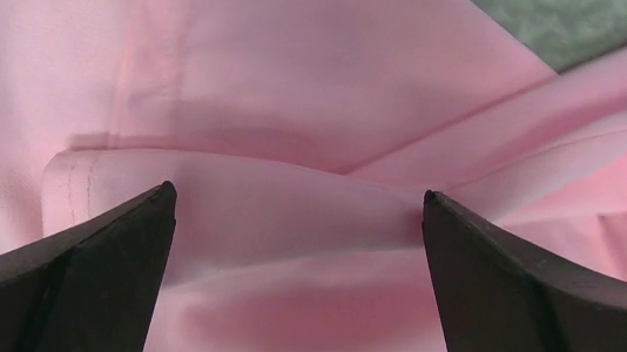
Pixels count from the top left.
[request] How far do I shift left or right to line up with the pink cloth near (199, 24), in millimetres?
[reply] My estimate is 36 mm to the left.
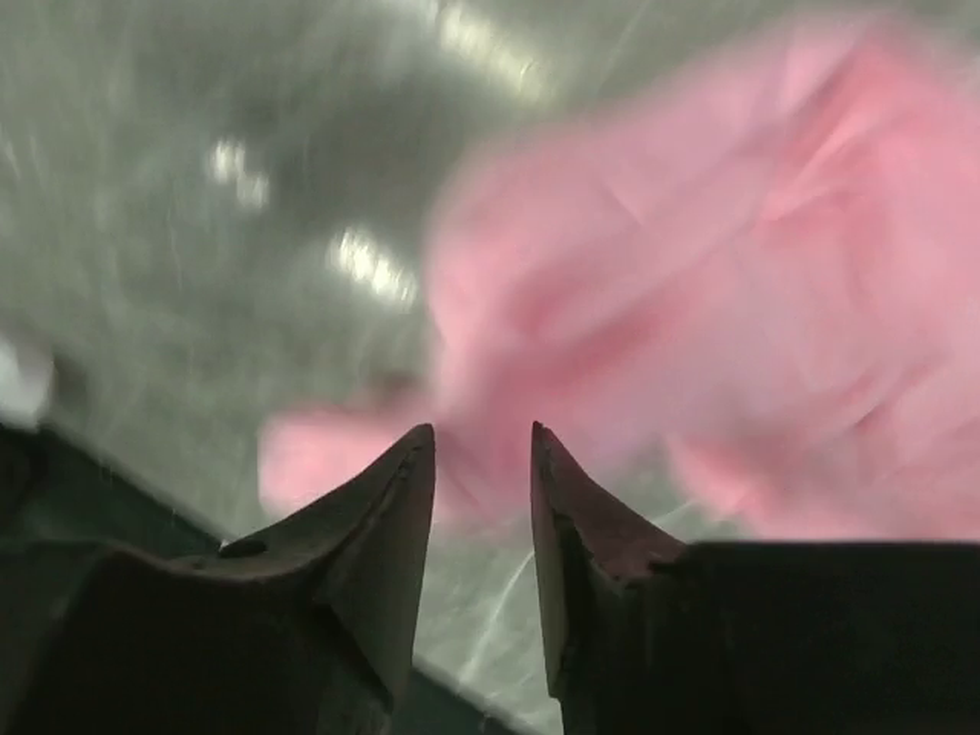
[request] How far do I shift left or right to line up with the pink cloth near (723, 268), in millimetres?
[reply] My estimate is 104 mm to the right.
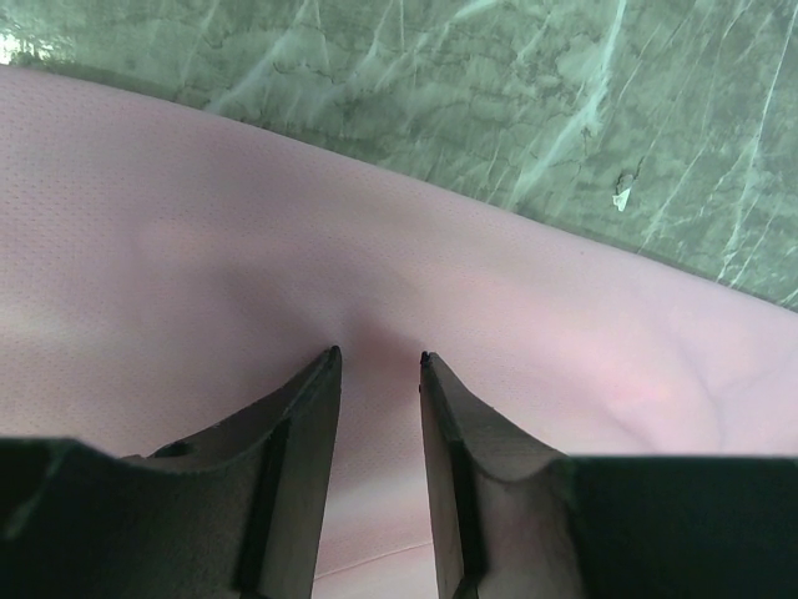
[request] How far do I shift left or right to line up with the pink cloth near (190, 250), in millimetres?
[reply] My estimate is 46 mm to the left.
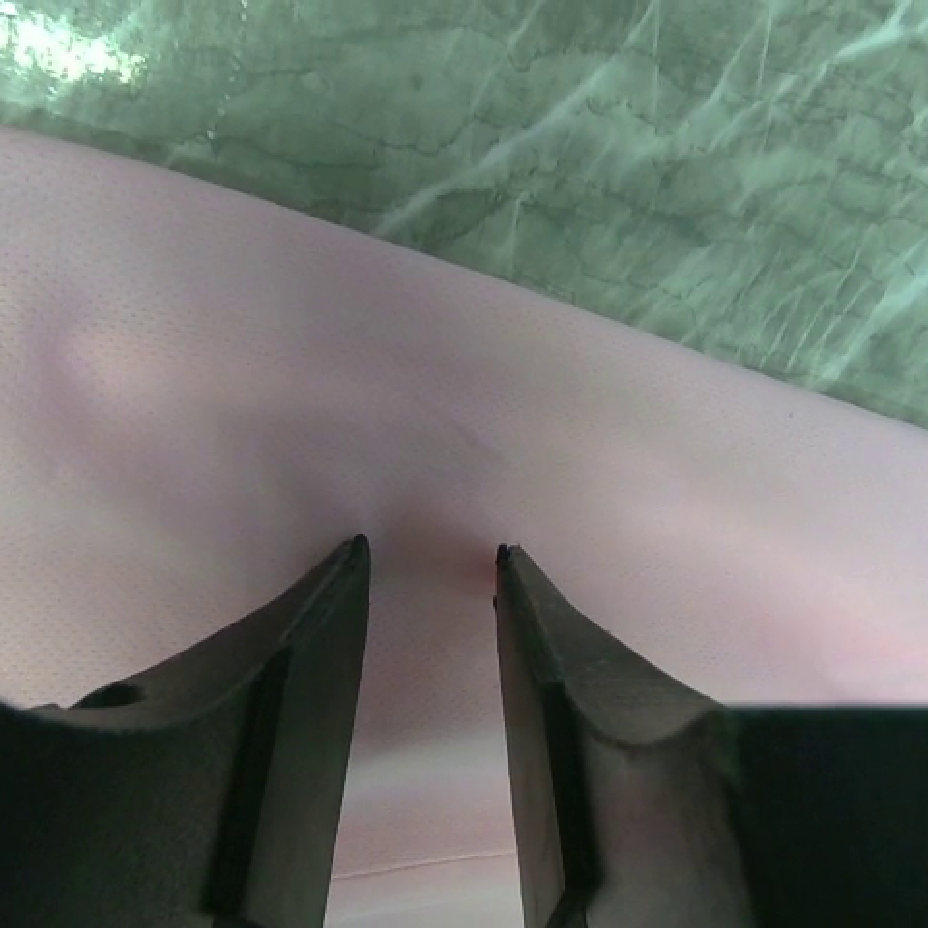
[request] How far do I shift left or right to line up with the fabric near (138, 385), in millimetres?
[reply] My estimate is 47 mm to the left.
